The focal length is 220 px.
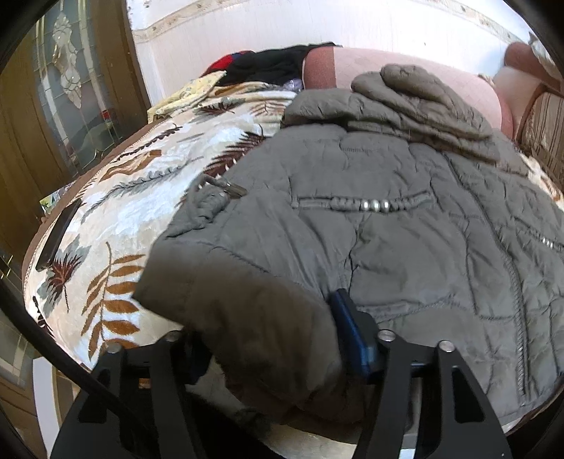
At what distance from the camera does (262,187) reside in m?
0.184

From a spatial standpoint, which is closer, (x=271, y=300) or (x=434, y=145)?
(x=271, y=300)

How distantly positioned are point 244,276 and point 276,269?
33mm

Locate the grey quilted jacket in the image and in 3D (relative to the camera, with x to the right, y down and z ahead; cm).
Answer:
(405, 219), at (9.6, -1.4, 14.7)

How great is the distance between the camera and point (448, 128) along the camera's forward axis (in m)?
0.219

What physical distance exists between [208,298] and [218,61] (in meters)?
0.995

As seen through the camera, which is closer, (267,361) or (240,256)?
(267,361)

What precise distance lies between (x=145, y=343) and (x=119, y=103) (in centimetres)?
116.9

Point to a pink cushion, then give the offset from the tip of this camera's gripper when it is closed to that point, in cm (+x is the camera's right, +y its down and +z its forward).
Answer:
[370,63], offset (26.9, -55.4, 32.5)

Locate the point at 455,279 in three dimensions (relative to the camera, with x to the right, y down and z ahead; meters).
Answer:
(0.110, 0.027, 0.102)

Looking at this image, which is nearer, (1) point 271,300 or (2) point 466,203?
(1) point 271,300

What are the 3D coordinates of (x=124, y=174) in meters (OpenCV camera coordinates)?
(-0.308, -0.123, 0.335)

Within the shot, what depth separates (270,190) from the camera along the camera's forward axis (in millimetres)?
180

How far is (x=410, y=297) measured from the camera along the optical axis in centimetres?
10.1

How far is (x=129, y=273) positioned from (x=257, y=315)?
15.6 centimetres

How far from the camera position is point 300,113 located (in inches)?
11.50

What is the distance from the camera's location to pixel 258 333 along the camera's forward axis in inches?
3.22

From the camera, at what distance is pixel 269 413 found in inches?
3.32

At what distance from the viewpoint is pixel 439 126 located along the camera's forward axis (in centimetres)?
22.4
